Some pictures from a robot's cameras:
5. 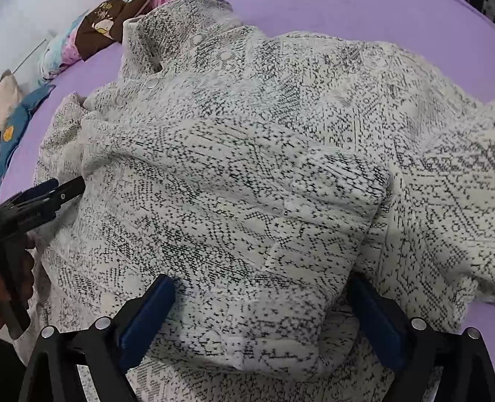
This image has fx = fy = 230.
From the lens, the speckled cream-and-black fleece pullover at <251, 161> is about 10.3 centimetres away.
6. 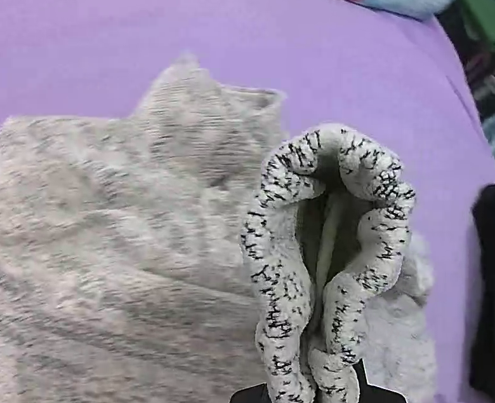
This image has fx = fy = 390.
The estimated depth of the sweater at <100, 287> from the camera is 31.2 centimetres.
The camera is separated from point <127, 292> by 32.2 centimetres.
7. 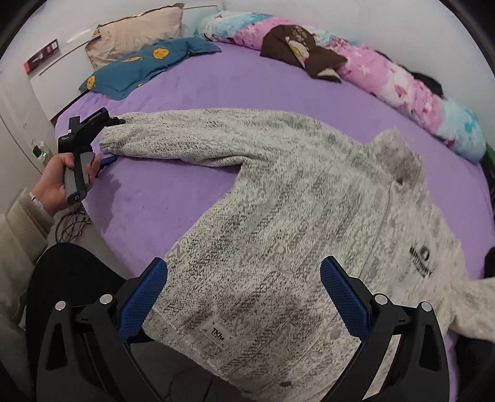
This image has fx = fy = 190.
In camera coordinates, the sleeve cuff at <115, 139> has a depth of 37.2 centimetres.
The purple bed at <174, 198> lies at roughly 33.1 centimetres from the camera.
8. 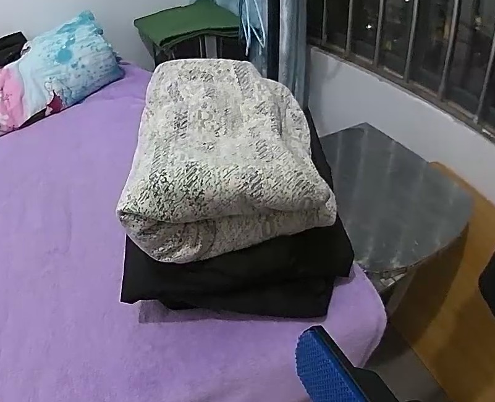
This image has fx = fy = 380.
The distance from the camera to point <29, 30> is 125.2 centimetres.
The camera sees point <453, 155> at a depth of 96.0 centimetres.
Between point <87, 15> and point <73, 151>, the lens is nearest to point <73, 151>.
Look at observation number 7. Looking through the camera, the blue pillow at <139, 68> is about 58.1 centimetres away.
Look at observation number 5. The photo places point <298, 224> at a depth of 9.5 centimetres.
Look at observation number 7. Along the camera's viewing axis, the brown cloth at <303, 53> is 62.8 centimetres out.
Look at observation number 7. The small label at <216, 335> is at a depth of 23.2 centimetres.
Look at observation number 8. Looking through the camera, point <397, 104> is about 113.2 centimetres away.
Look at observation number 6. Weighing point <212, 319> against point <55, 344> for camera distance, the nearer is point <55, 344>.
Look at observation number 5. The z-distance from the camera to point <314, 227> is 9.3 centimetres.
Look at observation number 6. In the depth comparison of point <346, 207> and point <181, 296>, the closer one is point <346, 207>.
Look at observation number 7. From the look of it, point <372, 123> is 48.9 centimetres from the camera.
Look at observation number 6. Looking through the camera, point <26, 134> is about 29.6 centimetres away.
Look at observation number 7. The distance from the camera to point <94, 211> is 33.6 centimetres.
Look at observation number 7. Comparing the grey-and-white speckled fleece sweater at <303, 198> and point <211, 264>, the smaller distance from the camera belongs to point <211, 264>.
